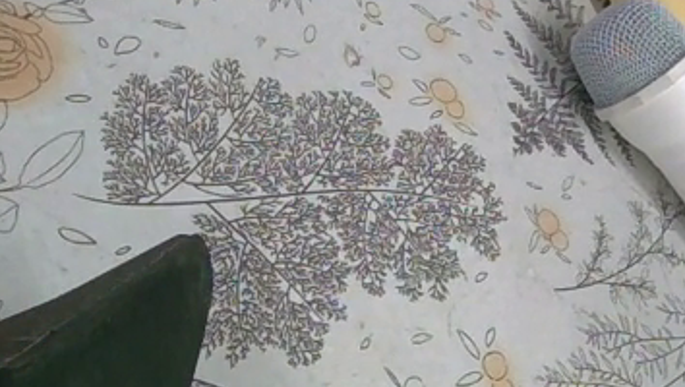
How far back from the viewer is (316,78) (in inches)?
10.42

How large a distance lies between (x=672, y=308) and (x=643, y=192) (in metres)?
0.05

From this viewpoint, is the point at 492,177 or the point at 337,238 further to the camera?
the point at 492,177

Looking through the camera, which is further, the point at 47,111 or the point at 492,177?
the point at 492,177

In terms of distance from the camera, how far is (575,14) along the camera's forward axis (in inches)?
13.65

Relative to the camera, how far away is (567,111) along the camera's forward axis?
12.64 inches

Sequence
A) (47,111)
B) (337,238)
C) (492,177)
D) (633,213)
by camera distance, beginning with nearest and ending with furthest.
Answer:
(47,111)
(337,238)
(492,177)
(633,213)

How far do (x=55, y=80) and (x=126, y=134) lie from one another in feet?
0.07

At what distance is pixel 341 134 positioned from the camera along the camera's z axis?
0.26 metres

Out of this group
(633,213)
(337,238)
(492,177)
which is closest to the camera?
(337,238)

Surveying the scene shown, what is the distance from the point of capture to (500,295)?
26.9cm

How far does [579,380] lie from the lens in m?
0.27

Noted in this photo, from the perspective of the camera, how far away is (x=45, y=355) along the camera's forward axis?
0.319 ft

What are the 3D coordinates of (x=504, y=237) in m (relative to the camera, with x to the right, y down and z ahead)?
(0.055, 0.015, 0.279)

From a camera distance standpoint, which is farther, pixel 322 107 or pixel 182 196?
pixel 322 107

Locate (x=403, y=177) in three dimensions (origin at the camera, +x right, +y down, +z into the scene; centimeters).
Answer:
(2.0, -0.6, 26.8)

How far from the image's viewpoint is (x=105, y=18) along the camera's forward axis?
0.24 metres

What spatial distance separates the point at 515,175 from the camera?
0.960 feet

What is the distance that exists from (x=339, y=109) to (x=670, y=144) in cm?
13.2

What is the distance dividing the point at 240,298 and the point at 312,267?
0.077 ft

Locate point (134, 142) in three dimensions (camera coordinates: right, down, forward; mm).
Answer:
(-53, -14, 228)

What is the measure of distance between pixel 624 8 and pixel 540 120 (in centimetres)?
5.3

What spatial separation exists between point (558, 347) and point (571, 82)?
113 millimetres
